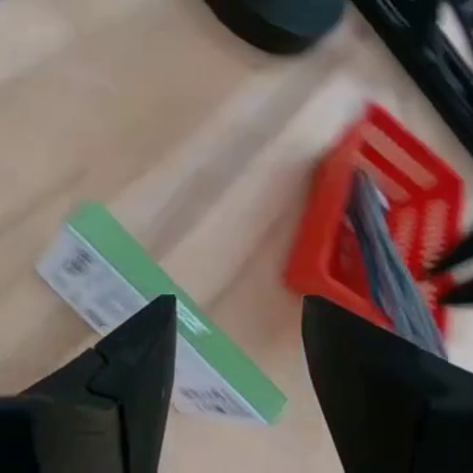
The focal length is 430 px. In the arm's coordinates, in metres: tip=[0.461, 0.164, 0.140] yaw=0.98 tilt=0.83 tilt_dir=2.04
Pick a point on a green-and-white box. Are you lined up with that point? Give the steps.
Green-and-white box: at (120, 287)
Spot straight below the gripper: (92, 353)
Offset right in the image ≈ -0.010 m (measured in the arm's xy plane; from this camera angle, the point appears right of the landing spot)
Offset up in the image ≈ 0.020 m
Image right, in the arm's axes = (cos(yaw), sin(yaw)) = (cos(0.98), sin(0.98)) = (0.557, 0.830)
Image up, in the arm's axes = (-sin(yaw), cos(yaw)) = (-0.830, 0.557)
Move = offset right * image right + offset up * image up = -0.010 * (0.557, 0.830) + 0.020 * (-0.830, 0.557) = (-0.022, 0.003) m
New position = tip + move = (0.461, 0.164) + (-0.022, 0.003) = (0.439, 0.167) m
Length of the move = sqrt((-0.022)^2 + 0.003^2) = 0.022 m
Lined up (within 0.02 m)? 0.022 >= 0.02, so no
